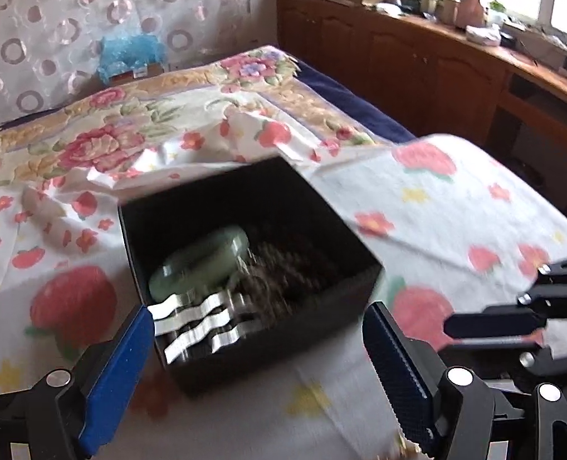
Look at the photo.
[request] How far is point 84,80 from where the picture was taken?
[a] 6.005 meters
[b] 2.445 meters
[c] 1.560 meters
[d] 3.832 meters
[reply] c
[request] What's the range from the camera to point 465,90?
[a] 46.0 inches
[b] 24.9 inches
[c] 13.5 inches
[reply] a
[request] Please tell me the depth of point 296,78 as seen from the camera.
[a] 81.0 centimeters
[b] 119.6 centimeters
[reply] b
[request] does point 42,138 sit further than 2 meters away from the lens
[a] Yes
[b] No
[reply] b
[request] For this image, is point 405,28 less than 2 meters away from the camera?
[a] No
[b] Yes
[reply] b
